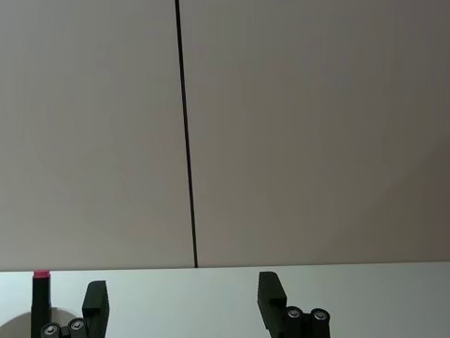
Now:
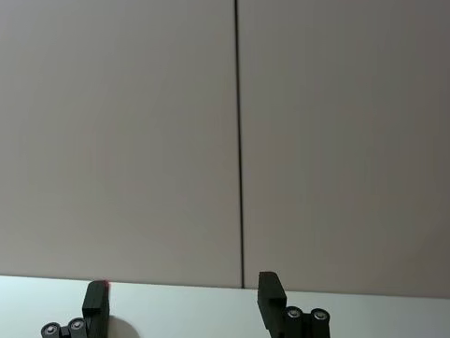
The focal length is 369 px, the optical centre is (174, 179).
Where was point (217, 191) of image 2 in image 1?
[166, 171]
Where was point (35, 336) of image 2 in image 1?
out of view
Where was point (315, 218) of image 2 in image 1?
[264, 193]
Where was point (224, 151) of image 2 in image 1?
[171, 129]
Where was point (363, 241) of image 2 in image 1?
[311, 213]
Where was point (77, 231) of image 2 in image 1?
[21, 220]
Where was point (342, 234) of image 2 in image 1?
[290, 208]
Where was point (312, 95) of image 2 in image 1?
[256, 68]
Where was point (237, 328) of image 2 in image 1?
[192, 307]
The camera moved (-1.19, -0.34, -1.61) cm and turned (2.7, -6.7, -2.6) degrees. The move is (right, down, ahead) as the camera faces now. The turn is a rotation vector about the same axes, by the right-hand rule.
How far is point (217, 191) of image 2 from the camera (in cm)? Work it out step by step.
In image 1: (166, 171)
Lens distortion: small
Without the rotation = (166, 171) rotated by (-2.7, 6.7, 2.6) degrees = (209, 189)
Disparity in x = 209 - 217 = -8 px, too small to triangulate
Estimated depth ≈ 48.1 cm
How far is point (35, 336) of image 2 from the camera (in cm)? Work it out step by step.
In image 1: out of view, so can't triangulate
Estimated depth ≈ 49.0 cm
